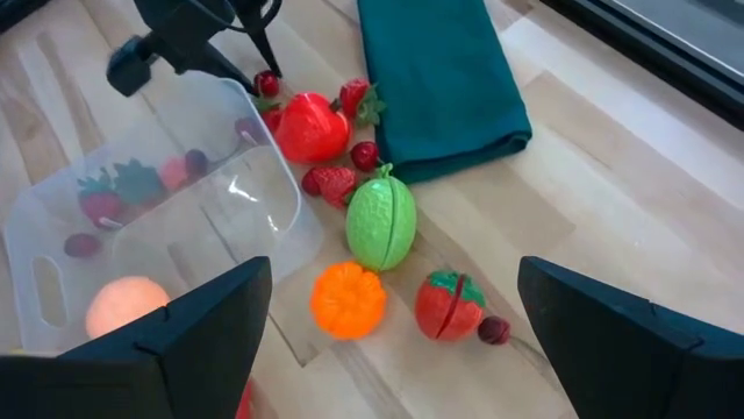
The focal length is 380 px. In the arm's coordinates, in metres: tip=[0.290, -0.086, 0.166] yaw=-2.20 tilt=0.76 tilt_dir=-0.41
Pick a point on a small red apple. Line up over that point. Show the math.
Small red apple: at (449, 304)
Going straight down, the gripper lands at: (433, 319)
Error right in the picture ~ 0.010 m
Error up in the picture ~ 0.008 m
Picture right, in the arm's axes = (cos(yaw), sin(yaw)) = (cos(-2.20), sin(-2.20)) = (-0.589, -0.808)
Picture up, in the arm's axes = (-sin(yaw), cos(yaw)) = (0.808, -0.589)
Move = error right * picture right + error up * picture up = 0.010 * (-0.589, -0.808) + 0.008 * (0.808, -0.589) = (0.001, -0.013) m
Goal = tip + move = (0.290, -0.086) + (0.001, -0.013) = (0.291, -0.099) m
Distance to move = sqrt(0.001**2 + (-0.013)**2) = 0.013 m
Lined up to begin with (within 0.02 m)? 0.013 < 0.02, so yes
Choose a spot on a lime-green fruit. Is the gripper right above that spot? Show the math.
Lime-green fruit: at (381, 224)
Going straight down, the gripper lands at: (433, 319)
Error right in the picture ~ -0.030 m
Error up in the picture ~ 0.062 m
Picture right, in the arm's axes = (cos(yaw), sin(yaw)) = (cos(-2.20), sin(-2.20)) = (-0.589, -0.808)
Picture up, in the arm's axes = (-sin(yaw), cos(yaw)) = (0.808, -0.589)
Move = error right * picture right + error up * picture up = -0.030 * (-0.589, -0.808) + 0.062 * (0.808, -0.589) = (0.068, -0.012) m
Goal = tip + move = (0.290, -0.086) + (0.068, -0.012) = (0.358, -0.098) m
Distance to move = sqrt(0.068**2 + (-0.012)**2) = 0.069 m
Lined up (within 0.02 m)? 0.069 >= 0.02, so no
